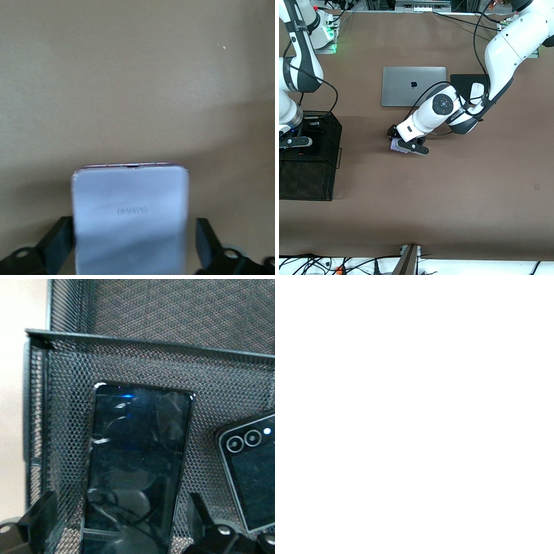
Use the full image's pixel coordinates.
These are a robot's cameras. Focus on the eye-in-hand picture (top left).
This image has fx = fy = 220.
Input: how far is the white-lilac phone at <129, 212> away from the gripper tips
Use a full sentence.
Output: Measured from the fingertips, the white-lilac phone at <129, 212> is 1.2 inches away.
